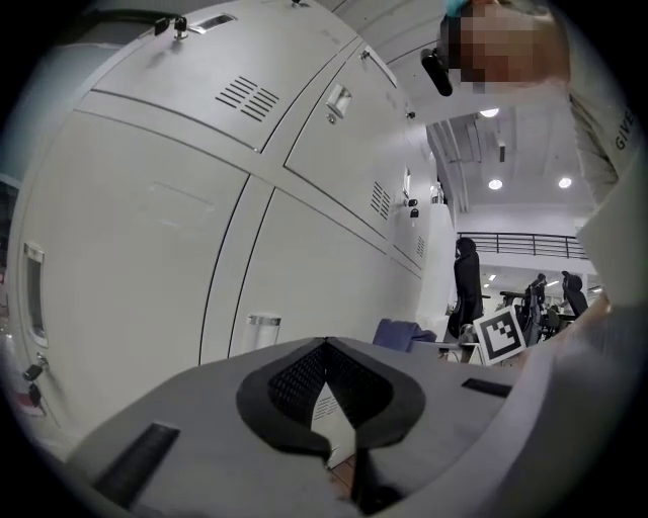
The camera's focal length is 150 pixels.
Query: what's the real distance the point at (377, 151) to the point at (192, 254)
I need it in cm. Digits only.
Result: 39.0
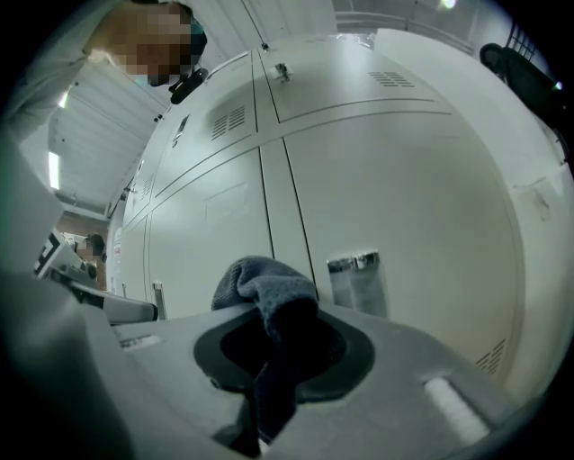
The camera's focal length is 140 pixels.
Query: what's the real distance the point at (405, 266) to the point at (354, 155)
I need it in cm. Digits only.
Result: 11.0
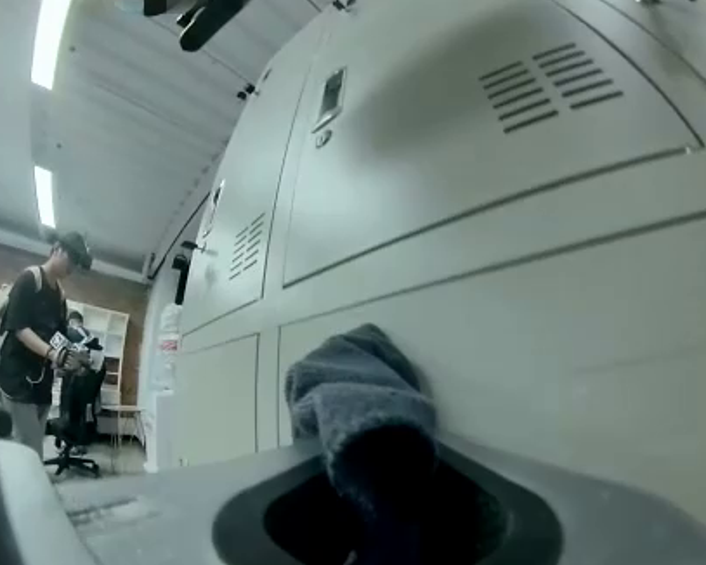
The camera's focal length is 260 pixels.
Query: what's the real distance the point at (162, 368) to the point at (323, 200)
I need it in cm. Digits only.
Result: 157.7
